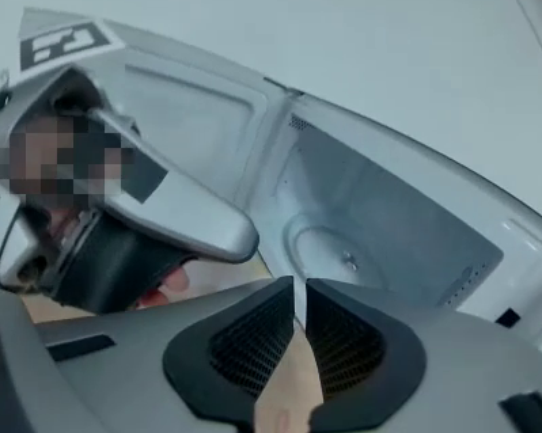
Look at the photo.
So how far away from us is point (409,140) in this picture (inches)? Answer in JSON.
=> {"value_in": 5.0}
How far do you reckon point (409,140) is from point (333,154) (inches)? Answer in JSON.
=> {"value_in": 9.5}
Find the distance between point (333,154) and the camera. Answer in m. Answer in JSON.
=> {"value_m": 0.361}
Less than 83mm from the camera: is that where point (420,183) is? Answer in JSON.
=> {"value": false}
